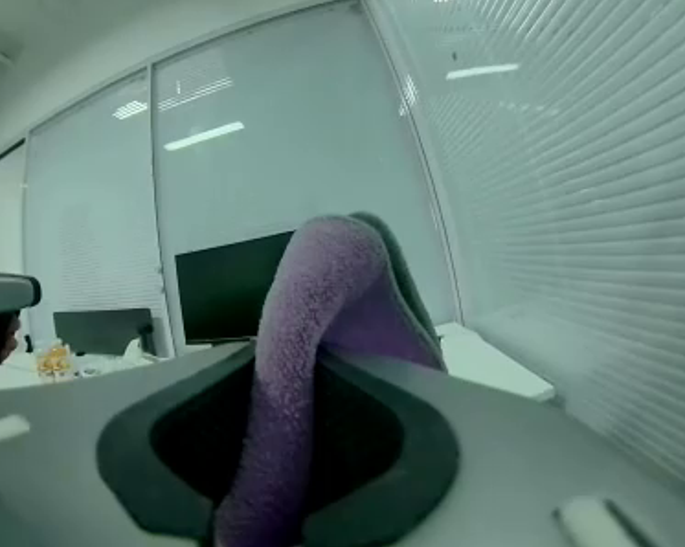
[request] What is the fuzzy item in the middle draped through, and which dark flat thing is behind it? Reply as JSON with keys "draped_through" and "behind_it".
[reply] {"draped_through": "dark-rimmed opening in a grey surface", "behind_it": "black monitor screen"}
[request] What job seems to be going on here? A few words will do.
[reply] Handling a purple cloth
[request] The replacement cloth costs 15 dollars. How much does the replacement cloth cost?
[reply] 15 dollars
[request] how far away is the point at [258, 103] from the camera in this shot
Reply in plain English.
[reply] The estimated depth of the point at [258, 103] from the camera is 113.2 cm.
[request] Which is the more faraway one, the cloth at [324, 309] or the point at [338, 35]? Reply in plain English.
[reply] Seen from the camera, of the cloth at [324, 309] and the point at [338, 35] the further one is the point at [338, 35].
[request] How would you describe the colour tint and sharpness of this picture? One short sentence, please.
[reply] The picture has a greenish tint and looks rather soft and slightly blurry.
